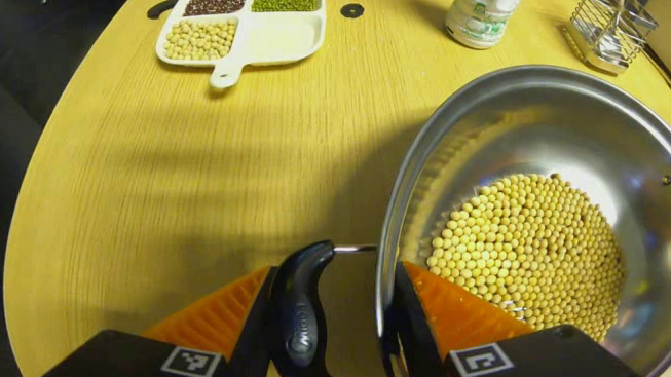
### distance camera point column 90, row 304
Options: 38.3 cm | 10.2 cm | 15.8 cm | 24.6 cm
15.8 cm

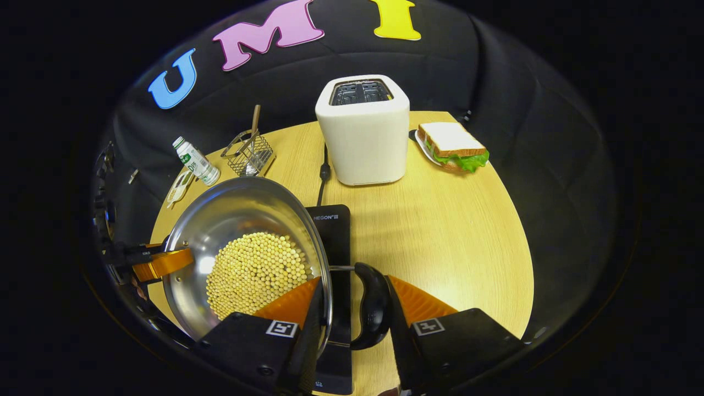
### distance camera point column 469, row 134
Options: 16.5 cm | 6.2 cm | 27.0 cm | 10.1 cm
27.0 cm

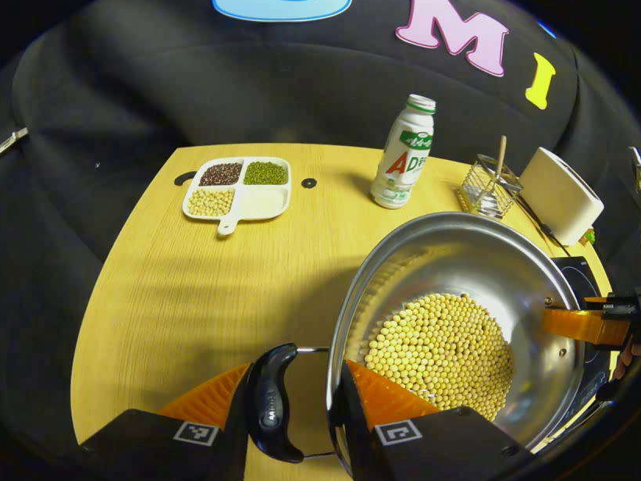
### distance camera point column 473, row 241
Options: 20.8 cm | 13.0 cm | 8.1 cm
20.8 cm

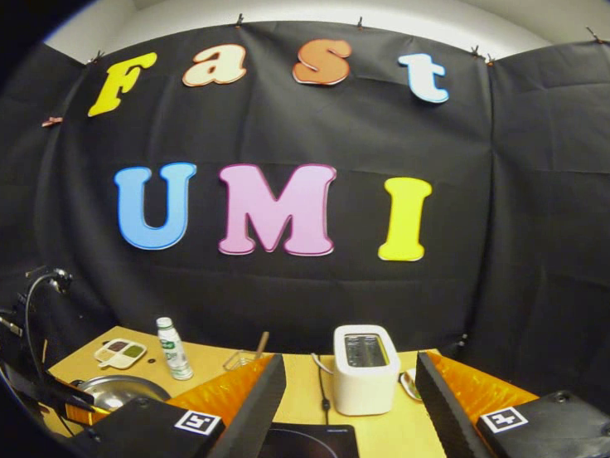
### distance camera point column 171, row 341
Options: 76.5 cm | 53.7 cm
53.7 cm

